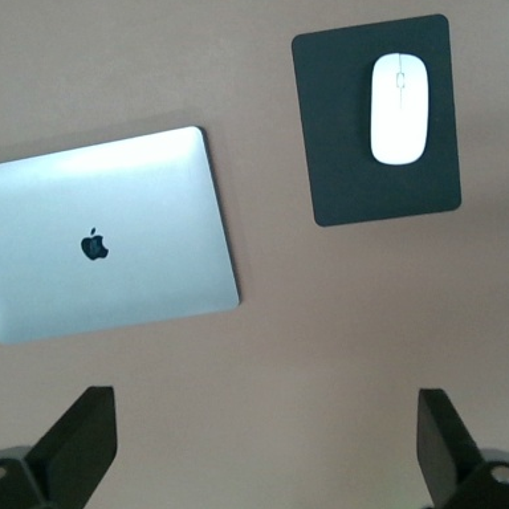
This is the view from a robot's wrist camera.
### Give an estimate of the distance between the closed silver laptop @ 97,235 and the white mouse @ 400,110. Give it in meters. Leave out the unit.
0.362

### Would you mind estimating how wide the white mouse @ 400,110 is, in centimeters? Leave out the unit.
5.7

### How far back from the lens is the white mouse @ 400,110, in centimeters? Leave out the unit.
52.4

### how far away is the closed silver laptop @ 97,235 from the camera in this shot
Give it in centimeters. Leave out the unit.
58.3

